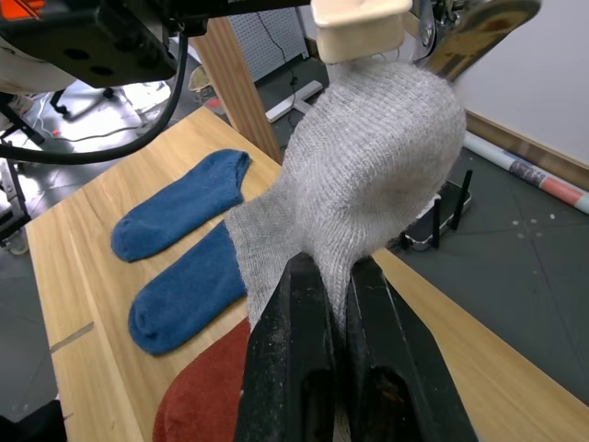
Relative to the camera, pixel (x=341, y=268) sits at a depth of 7.5 cm.
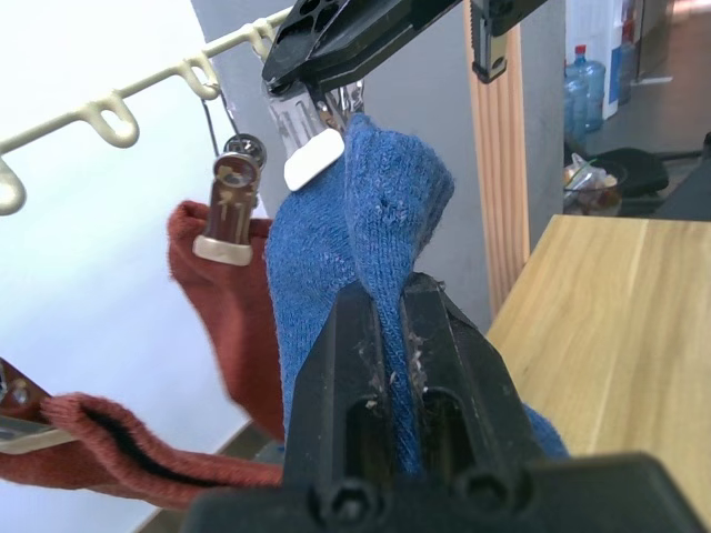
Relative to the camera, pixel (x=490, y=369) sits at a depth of 6.8 cm.
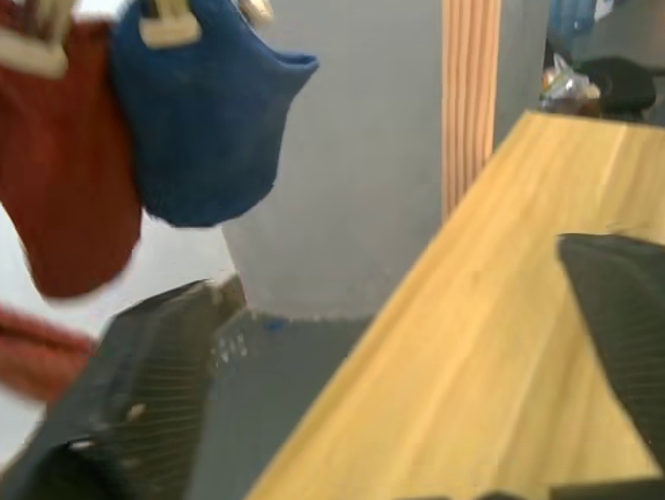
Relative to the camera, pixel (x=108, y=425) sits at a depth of 6.9 cm.
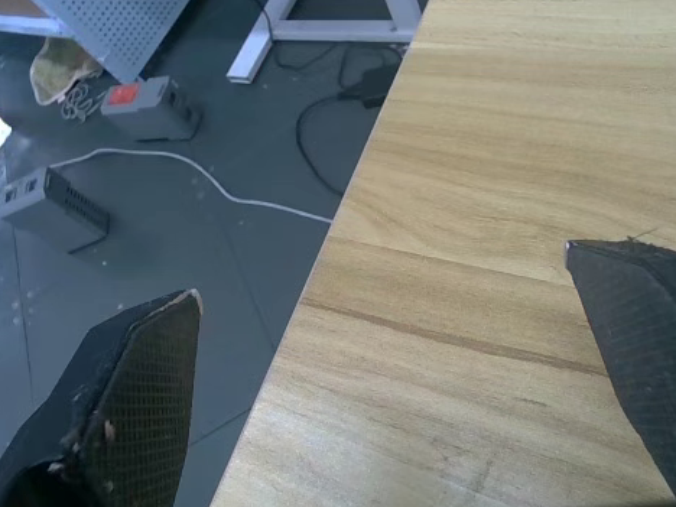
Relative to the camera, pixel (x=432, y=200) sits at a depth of 18.0 cm.
